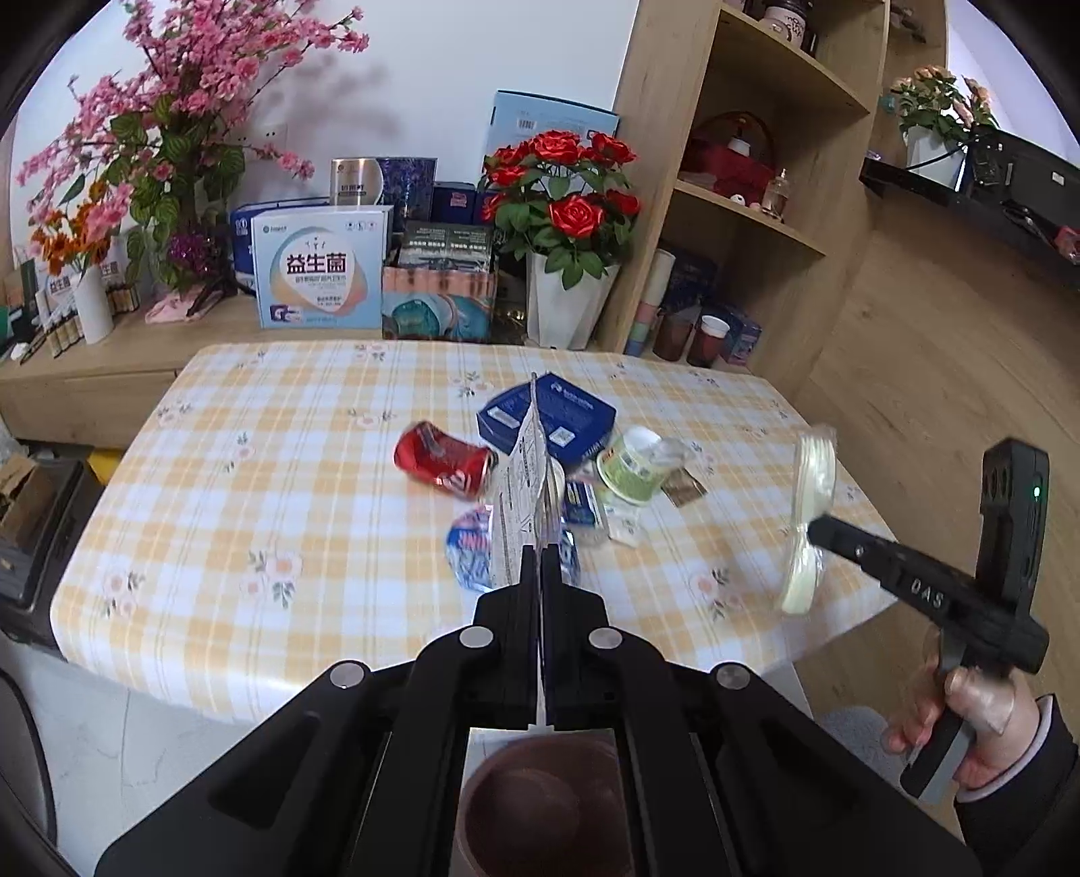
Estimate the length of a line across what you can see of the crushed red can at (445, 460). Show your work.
Real span: about 10.0 cm
Edges: (398, 440), (487, 479)
Span in pixels = sqrt((487 - 398)^2 + (479 - 440)^2) = 97 px
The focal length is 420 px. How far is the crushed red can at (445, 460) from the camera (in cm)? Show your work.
Depth = focal length * real span / span in pixels = 420 * 10.0 / 97 = 43.3 cm
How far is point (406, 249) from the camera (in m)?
0.717
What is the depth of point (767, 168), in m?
0.685
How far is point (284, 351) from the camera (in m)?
0.588
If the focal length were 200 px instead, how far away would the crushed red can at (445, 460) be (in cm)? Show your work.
Depth = focal length * real span / span in pixels = 200 * 10.0 / 97 = 20.6 cm
